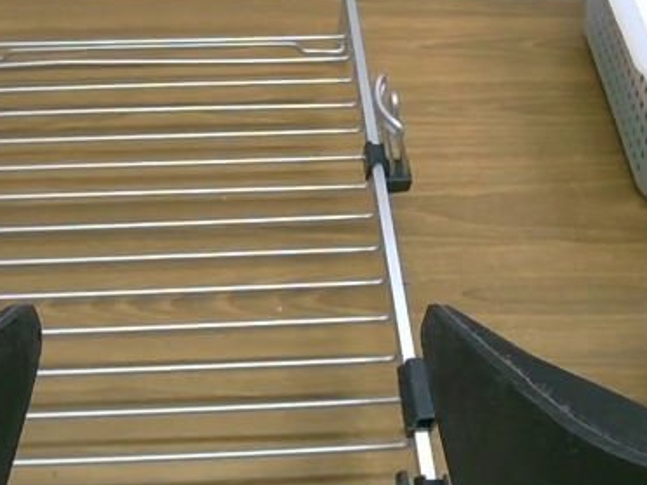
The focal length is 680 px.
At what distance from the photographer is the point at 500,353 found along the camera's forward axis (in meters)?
0.115

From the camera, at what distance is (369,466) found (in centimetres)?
38.6

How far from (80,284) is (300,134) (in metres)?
0.197

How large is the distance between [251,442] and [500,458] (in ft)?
0.977

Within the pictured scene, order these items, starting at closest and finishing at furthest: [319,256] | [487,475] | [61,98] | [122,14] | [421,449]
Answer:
1. [487,475]
2. [421,449]
3. [319,256]
4. [61,98]
5. [122,14]

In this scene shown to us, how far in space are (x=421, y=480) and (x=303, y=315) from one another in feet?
0.501

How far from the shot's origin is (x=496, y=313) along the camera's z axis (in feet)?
1.467

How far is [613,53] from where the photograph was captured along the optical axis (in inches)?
20.73

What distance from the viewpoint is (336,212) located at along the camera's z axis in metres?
0.480

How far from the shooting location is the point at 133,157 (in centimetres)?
49.2

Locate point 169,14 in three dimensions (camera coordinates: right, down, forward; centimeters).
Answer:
(-13.4, -19.9, 58.2)

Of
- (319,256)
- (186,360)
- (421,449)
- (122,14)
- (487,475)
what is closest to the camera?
(487,475)

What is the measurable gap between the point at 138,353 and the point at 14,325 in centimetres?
28.5

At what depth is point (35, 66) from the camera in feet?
1.753

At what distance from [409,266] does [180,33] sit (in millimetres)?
285

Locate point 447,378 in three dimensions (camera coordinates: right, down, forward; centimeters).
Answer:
(2.4, 2.6, 13.5)

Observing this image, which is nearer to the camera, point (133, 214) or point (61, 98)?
point (133, 214)

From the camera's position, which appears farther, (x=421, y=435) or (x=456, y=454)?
(x=421, y=435)

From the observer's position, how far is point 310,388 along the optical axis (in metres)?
0.407

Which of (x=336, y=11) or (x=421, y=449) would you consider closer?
(x=421, y=449)

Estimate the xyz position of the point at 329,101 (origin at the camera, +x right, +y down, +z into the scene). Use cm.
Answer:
(0.4, -11.1, 54.0)

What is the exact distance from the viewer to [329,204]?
19.05 inches

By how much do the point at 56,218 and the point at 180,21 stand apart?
0.220 meters
